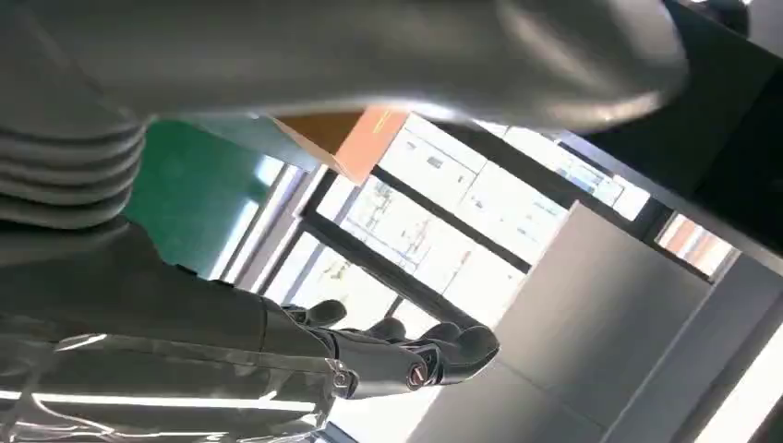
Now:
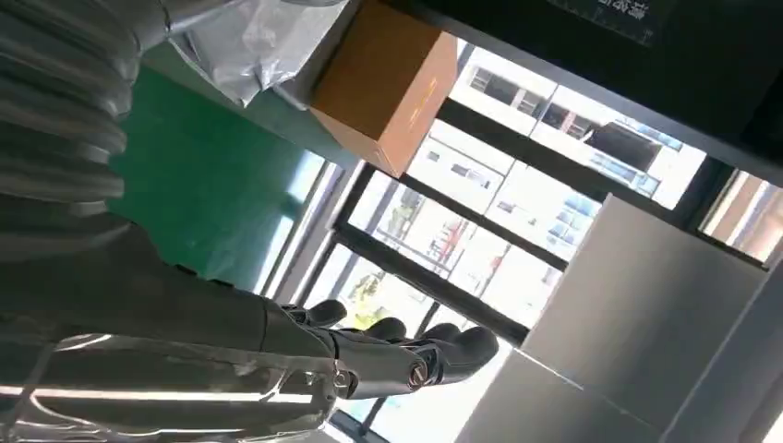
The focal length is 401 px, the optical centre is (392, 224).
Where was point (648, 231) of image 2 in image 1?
[610, 240]
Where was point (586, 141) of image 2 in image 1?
[559, 144]
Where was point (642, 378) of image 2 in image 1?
[591, 380]
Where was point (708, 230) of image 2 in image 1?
[663, 242]
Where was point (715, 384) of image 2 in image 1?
[656, 388]
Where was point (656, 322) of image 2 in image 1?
[609, 327]
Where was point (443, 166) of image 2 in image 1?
[419, 158]
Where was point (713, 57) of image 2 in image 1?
[674, 107]
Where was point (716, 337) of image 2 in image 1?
[662, 344]
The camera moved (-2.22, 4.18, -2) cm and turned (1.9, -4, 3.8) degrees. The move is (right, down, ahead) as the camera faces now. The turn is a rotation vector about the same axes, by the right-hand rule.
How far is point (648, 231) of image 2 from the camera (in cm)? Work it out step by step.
Same point in image 1: (610, 240)
Lens distortion: small
With the camera's turn undone = (610, 240) rotated by (-1.9, 4, -3.8) degrees = (649, 238)
Shift in y = 238 - 231 = 7 px, too small to triangulate
Estimated depth ≈ 249.8 cm
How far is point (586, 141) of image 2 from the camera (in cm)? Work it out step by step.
Same point in image 1: (559, 144)
Lens distortion: small
With the camera's turn undone = (559, 144) rotated by (-1.9, 4, -3.8) degrees = (586, 143)
Shift in y = 143 - 141 = 2 px, too small to triangulate
Estimated depth ≈ 270.4 cm
